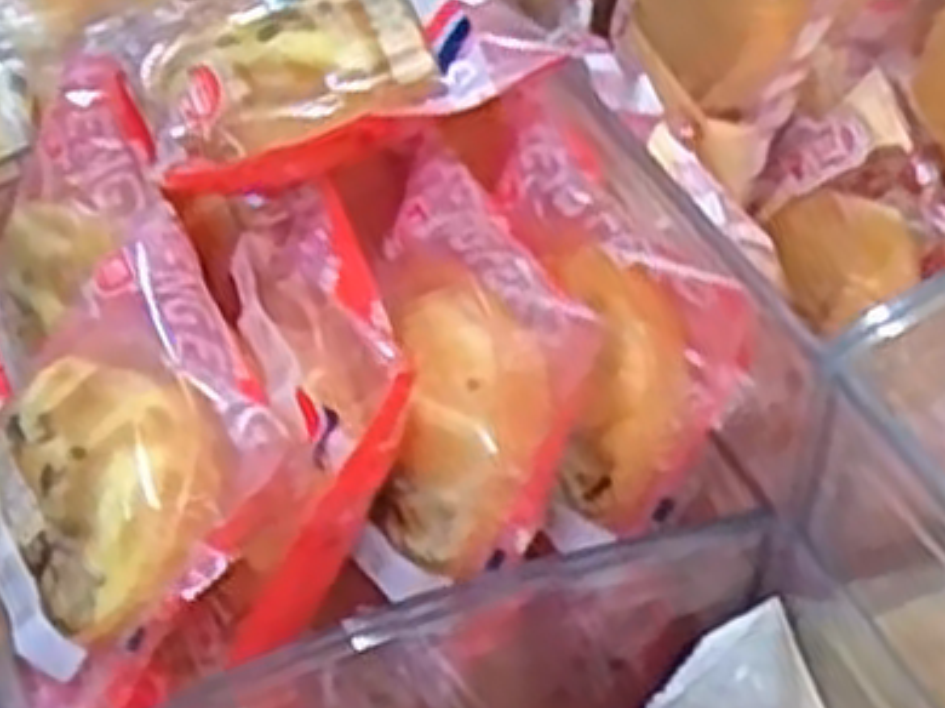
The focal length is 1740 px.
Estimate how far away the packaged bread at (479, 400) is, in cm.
55.0
